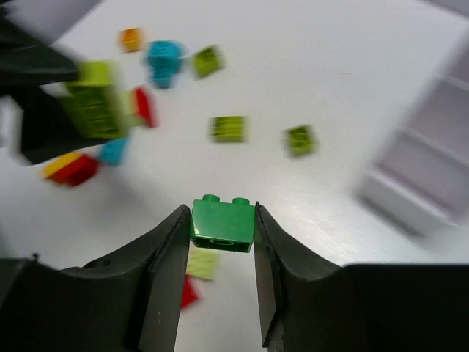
Which side of the green lego at column 227, row 127 is the midpoint between the green lego at column 227, row 127 and the small lime brick at column 302, row 142, left or right?
Right.
To decrease the gap between the small lime brick at column 302, row 142 and the green lego at column 227, row 127 by moving only the small lime brick at column 302, row 142, do I sweep it right or left in the image?
Left.
